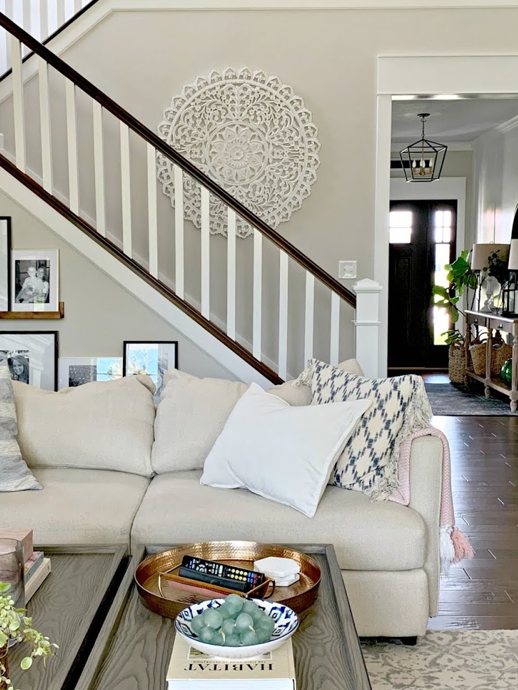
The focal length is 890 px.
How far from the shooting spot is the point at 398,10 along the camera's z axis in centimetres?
562

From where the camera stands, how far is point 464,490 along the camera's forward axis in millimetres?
4958

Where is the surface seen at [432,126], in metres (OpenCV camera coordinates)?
(1.82, -2.29, 9.41)

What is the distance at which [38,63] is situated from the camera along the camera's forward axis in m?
5.26

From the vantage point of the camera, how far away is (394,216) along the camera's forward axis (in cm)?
1102

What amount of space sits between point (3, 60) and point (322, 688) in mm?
5788

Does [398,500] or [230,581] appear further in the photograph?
[398,500]

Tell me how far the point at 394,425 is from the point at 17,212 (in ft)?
7.94

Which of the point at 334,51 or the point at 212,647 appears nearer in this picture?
the point at 212,647

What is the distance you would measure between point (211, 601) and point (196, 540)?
0.94 m

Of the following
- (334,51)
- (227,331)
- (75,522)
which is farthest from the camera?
(334,51)

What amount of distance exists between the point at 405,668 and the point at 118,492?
1.10 meters

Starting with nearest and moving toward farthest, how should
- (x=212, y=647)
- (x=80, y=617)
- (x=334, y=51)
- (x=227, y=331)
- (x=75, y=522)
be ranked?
(x=212, y=647) < (x=80, y=617) < (x=75, y=522) < (x=227, y=331) < (x=334, y=51)

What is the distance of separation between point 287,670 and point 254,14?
4763mm

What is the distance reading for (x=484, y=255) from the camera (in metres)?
8.98

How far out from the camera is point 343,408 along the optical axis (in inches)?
117

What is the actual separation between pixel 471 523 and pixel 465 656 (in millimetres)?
1556

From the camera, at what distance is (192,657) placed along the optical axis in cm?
174

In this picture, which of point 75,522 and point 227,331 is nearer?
point 75,522

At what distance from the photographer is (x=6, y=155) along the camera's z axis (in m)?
5.42

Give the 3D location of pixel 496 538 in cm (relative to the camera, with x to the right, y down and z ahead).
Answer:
(109, 89, 412)

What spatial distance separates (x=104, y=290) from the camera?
14.7ft

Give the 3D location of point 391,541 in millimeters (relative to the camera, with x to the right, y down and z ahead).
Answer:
(415, 613, 2793)
